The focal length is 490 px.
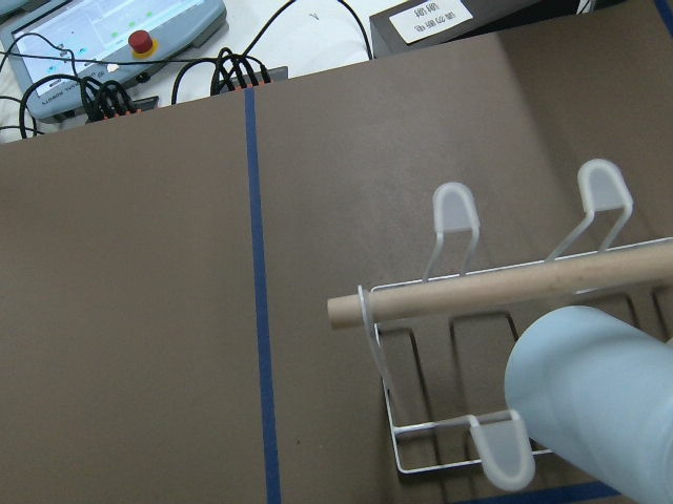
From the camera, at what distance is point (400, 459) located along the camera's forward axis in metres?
0.33

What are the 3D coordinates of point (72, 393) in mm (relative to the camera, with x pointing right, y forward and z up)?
(-213, 389, -115)

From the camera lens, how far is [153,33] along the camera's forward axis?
65.8 cm

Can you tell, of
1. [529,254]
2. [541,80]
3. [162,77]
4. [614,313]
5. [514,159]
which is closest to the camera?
[614,313]

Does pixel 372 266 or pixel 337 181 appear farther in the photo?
pixel 337 181

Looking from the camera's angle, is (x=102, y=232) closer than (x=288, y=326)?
No

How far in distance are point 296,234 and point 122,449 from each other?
0.21 m

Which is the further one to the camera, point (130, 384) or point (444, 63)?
point (444, 63)

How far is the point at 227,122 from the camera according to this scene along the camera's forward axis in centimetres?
47.8

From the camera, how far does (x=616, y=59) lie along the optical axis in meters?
0.44

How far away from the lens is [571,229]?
1.240 feet

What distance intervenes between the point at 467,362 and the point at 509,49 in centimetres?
30.1

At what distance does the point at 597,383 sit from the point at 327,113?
0.34m

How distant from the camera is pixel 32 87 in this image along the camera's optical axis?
52.9cm

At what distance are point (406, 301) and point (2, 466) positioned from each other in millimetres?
368

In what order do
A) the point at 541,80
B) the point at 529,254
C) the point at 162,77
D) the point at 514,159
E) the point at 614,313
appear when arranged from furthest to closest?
the point at 162,77
the point at 541,80
the point at 514,159
the point at 529,254
the point at 614,313

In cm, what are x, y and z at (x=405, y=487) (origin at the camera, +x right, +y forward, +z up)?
(4.5, 32.3, -15.8)

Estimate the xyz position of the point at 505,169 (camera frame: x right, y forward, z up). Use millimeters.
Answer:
(141, 409, 68)

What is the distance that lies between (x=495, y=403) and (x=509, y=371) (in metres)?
0.10

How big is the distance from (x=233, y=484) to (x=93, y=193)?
0.991 feet

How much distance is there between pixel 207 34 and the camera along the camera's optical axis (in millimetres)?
667

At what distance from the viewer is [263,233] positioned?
42.1cm

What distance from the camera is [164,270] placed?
42.2cm
